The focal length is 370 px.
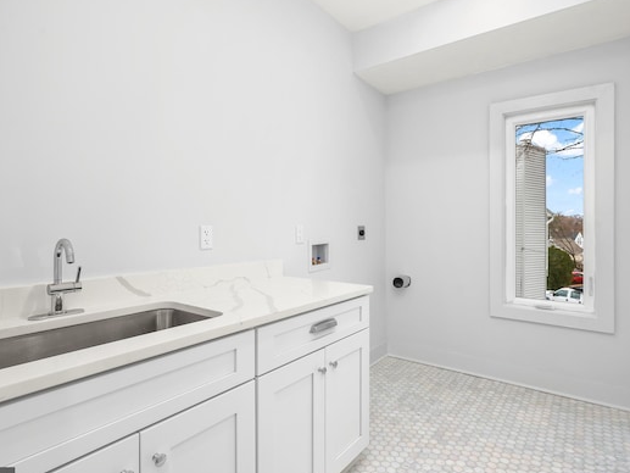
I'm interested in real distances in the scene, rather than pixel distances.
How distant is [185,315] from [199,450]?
0.51 m

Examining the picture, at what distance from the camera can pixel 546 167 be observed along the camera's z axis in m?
2.68

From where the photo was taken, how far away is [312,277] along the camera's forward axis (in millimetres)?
2504

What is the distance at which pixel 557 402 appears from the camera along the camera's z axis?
7.87 feet

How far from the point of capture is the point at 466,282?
9.48ft

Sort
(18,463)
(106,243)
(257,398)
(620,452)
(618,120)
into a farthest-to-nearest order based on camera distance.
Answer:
(618,120) > (620,452) > (106,243) > (257,398) > (18,463)

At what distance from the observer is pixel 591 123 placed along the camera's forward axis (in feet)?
8.02

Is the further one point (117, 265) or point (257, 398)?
point (117, 265)

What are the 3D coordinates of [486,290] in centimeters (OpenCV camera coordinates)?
(130, 41, 279)

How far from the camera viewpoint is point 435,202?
9.91ft

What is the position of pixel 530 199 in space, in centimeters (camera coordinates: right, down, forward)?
(161, -28, 274)

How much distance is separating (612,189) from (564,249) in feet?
1.67

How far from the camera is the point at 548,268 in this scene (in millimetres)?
2692

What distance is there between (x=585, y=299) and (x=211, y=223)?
8.16 ft

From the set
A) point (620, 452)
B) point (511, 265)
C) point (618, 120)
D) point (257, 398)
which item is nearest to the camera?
point (257, 398)

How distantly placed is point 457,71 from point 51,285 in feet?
9.31

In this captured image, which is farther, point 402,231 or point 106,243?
point 402,231

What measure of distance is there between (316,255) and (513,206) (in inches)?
60.5

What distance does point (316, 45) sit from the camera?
252cm

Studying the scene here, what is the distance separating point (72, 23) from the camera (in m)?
1.39

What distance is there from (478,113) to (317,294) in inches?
82.0

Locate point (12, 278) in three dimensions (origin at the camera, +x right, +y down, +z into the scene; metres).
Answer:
(-1.01, 0.14, 1.26)

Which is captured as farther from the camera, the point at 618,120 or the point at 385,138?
the point at 385,138
